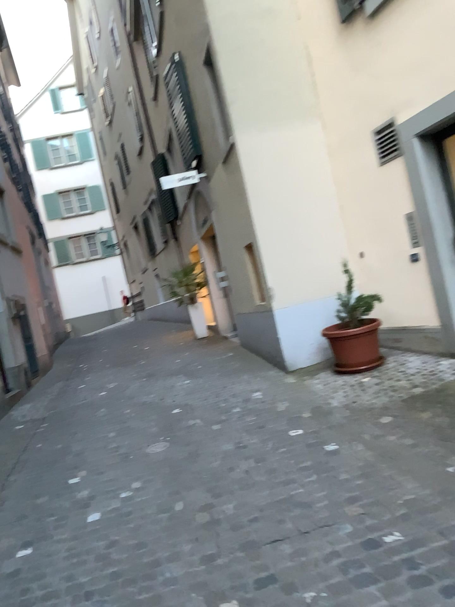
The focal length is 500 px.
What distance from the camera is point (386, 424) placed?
3.55 metres

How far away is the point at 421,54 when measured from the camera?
4.34 m

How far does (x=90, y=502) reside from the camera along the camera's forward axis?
3.25 m

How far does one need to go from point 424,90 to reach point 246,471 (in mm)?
3486

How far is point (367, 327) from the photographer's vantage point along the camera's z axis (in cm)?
489

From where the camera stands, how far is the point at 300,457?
3295 millimetres

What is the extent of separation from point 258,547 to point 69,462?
7.29 feet

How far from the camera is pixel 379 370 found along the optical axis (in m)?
4.77

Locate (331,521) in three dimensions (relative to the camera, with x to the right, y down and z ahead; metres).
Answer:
(0.52, 1.11, 2.48)

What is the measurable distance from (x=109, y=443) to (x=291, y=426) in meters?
1.62

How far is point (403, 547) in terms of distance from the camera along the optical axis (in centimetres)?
219

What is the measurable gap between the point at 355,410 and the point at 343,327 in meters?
1.17

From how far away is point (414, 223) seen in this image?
4723 millimetres

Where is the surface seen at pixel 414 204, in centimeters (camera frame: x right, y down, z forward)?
(172, -85, 459)

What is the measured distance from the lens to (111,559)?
2.53m

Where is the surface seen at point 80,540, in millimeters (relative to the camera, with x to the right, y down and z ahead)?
(-805, 1344, 2783)

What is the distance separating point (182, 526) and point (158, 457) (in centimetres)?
111
